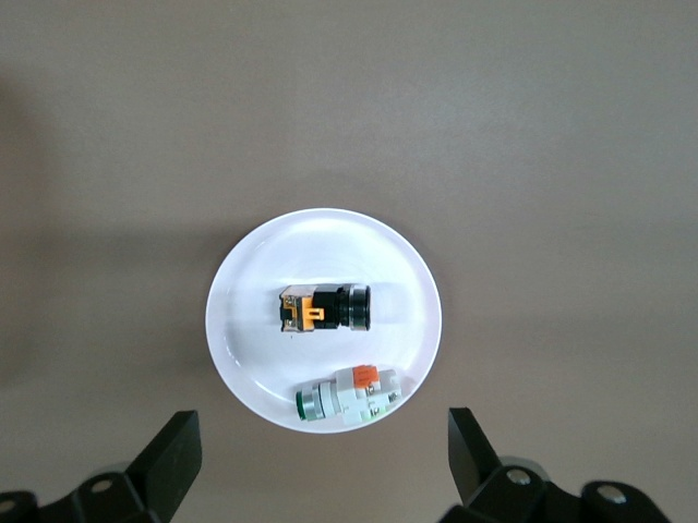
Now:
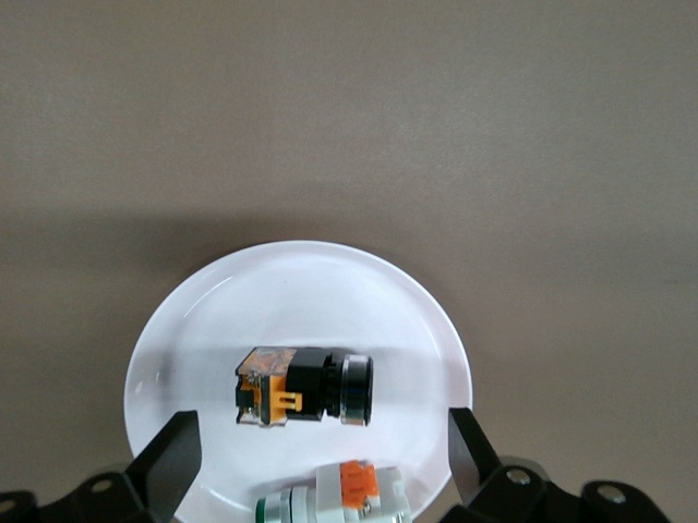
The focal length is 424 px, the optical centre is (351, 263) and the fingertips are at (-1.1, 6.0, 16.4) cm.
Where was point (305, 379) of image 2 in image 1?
[325, 299]
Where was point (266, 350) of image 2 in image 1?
[297, 286]
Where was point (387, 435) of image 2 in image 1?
[385, 346]
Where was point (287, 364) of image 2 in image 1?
[312, 291]
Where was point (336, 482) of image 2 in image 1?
[350, 376]
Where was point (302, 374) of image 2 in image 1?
[323, 296]
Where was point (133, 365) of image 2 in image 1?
[210, 297]
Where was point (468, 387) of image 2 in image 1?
[438, 308]
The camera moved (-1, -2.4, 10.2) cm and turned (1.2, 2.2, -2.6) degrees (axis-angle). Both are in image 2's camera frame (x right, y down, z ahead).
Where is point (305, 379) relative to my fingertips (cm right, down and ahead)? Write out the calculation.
Same point in image 1: (325, 299)
Lens distortion: small
Without the rotation = (325, 299) rotated by (-1.2, -2.2, 2.6) degrees = (307, 306)
Parallax in y = 306 − 379 = -73 px
Pixels from centre = 306 − 263 = 43 px
Depth = (focal length × move down − pixels from centre × move ahead) / parallax = (424 × (-2.4) − 43 × 10.2) / (-73) = (-1017.6 − 438.6) / (-73) = -1456.2 / (-73) = 19.9 cm
Right of the camera = (x − centre x) × depth / focal length = (305 − 351) × 19.9 / 424 = -2.2 cm
Down from the camera = (y − centre y) × depth / focal length = (379 − 263) × 19.9 / 424 = 5.4 cm
Offset = (right, down, depth) − fingertips = (-2.2, 5.4, 19.9) − (-1.1, 6.0, 16.4) = (-1.1, -0.6, 3.5) cm
Is that point where the fingertips would close? no
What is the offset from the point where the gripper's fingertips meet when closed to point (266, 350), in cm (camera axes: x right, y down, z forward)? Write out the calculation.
Same point in image 1: (297, 286)
Lens distortion: small
Without the rotation = (297, 286) rotated by (-1.2, -2.2, 2.6) degrees = (279, 292)
Parallax in y = 292 − 350 = -58 px
Pixels from centre = 292 − 263 = 29 px
Depth = (focal length × move down − pixels from centre × move ahead) / parallax = (424 × (-2.4) − 29 × 10.2) / (-58) = (-1017.6 − 295.8) / (-58) = -1313.4 / (-58) = 22.6 cm
Right of the camera = (x − centre x) × depth / focal length = (266 − 351) × 22.6 / 424 = -4.5 cm
Down from the camera = (y − centre y) × depth / focal length = (350 − 263) × 22.6 / 424 = 4.6 cm
Offset = (right, down, depth) − fingertips = (-4.5, 4.6, 22.6) − (-1.1, 6.0, 16.4) = (-3.4, -1.4, 6.2) cm
Is that point where the fingertips would close? no
